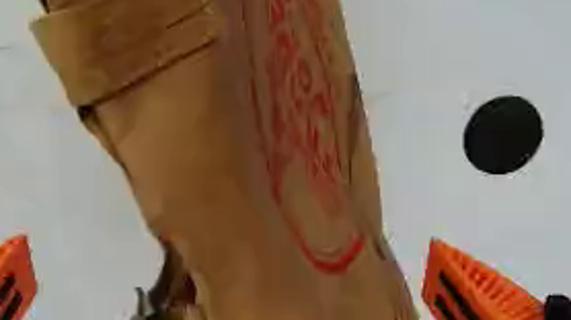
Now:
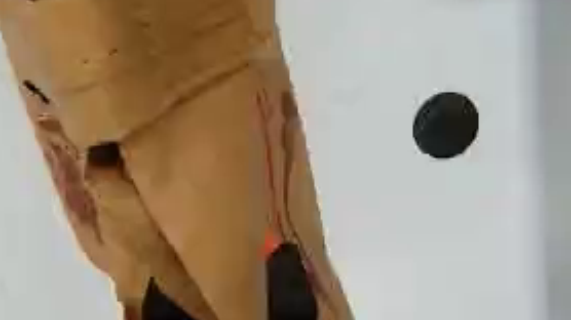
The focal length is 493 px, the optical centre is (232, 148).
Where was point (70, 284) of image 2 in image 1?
[58, 318]
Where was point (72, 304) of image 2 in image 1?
out of view
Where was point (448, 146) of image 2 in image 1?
[505, 160]
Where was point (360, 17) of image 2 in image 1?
[406, 4]
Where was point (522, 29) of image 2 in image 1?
out of view
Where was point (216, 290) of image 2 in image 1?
moved
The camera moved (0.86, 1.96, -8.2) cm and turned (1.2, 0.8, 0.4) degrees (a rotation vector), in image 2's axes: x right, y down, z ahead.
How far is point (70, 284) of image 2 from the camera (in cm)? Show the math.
Same point in image 1: (58, 318)
Lens distortion: small
Corrected for the turn = (58, 318) rotated by (-1.2, -0.8, -0.4) degrees = (50, 332)
Shift in y = 332 − 284 = 48 px
Pixels from centre = 332 − 148 = 184 px
Depth = (focal length × move down − pixels from centre × move ahead) / shift = (493 × 1.96 − 184 × (-8.2)) / 48 = (966.28 − (-1508.8)) / 48 = 2475.08 / 48 = 51.6 cm
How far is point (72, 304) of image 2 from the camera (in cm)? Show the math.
Same point in image 1: out of view, so can't triangulate
Estimated depth ≈ 51.6 cm
